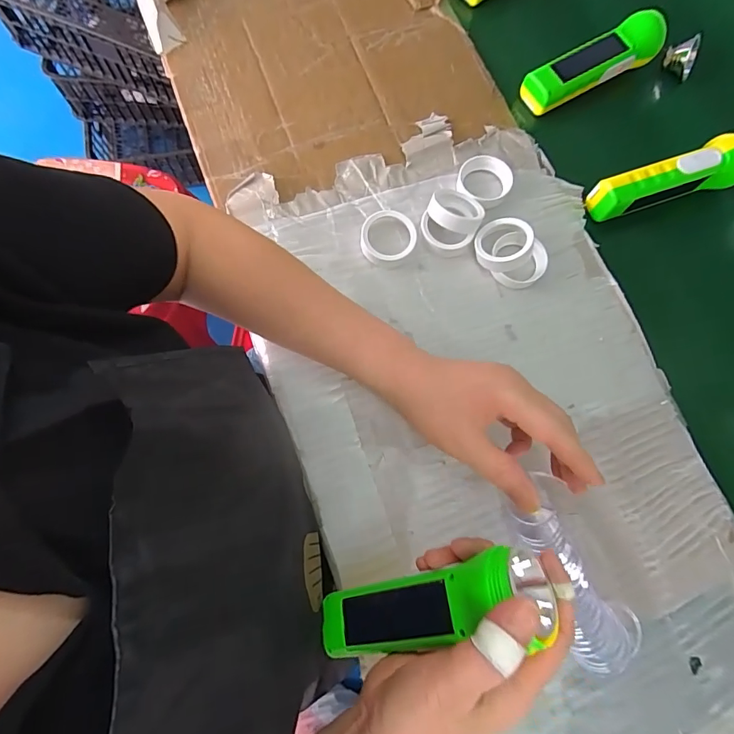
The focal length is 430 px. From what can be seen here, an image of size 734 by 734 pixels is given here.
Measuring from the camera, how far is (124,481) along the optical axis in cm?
16.3

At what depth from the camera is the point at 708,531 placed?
34.7 cm

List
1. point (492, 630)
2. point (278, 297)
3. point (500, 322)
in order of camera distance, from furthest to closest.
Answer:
point (500, 322), point (278, 297), point (492, 630)

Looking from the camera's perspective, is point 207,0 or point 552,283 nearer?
point 552,283

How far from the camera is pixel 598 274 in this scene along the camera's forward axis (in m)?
0.404

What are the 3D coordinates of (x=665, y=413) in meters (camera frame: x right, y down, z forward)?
(0.258, 0.040, 0.370)

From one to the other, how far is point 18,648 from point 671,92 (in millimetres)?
690

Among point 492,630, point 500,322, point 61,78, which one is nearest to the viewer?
point 492,630

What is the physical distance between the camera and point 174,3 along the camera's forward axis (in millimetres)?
455

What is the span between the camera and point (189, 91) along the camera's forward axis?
434 millimetres

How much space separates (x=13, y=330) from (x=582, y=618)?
391 mm

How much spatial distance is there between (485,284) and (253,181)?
0.799ft

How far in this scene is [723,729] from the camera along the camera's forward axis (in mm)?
311

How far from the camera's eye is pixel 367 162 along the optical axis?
0.428m

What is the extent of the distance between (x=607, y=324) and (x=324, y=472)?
287mm

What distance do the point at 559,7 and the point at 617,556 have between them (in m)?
0.632

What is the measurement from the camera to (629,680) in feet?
1.070

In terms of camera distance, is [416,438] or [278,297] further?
[416,438]

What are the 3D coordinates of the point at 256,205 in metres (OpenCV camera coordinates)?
(-0.106, -0.155, 0.411)

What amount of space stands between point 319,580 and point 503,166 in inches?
15.78

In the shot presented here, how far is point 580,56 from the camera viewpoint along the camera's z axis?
1.428ft

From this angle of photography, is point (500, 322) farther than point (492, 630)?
Yes

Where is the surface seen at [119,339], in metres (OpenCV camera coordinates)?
(-0.119, -0.013, 0.207)
